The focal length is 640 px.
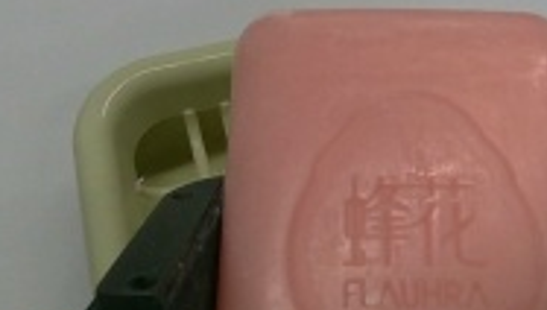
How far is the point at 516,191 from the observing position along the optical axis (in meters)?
0.08

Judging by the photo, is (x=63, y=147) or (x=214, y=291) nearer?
(x=214, y=291)

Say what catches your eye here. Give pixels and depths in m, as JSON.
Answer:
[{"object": "pale yellow-green soap dish", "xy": [150, 121], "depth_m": 0.149}]

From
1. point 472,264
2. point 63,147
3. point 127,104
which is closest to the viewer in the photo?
point 472,264

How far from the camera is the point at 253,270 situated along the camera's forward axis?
3.14 inches

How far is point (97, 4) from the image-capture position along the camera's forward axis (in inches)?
7.74

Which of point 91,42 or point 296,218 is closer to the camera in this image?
point 296,218

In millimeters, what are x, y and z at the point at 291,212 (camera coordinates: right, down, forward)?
(2, 7, 81)

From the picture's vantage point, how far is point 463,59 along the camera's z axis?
0.09 meters

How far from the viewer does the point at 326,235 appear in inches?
3.11

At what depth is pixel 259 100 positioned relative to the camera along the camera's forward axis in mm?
88

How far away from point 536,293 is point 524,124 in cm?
2.2

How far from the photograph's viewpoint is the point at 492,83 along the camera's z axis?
0.08m

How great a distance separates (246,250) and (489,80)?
0.130ft

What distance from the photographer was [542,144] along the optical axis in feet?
0.27

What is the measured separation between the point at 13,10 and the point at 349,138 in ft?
0.48

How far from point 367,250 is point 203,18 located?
13.1cm

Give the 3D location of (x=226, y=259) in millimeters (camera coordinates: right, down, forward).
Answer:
(-6, 14, 83)
